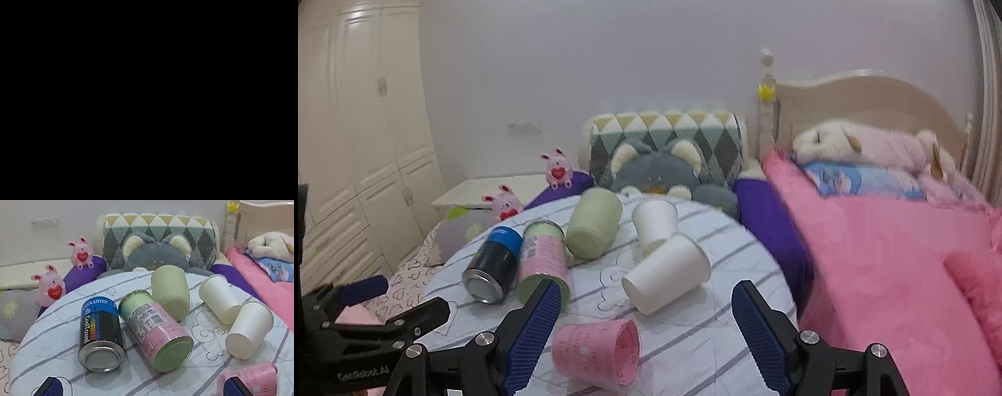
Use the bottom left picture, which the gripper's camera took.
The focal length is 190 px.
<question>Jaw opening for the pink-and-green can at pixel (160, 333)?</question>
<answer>6.0 centimetres</answer>
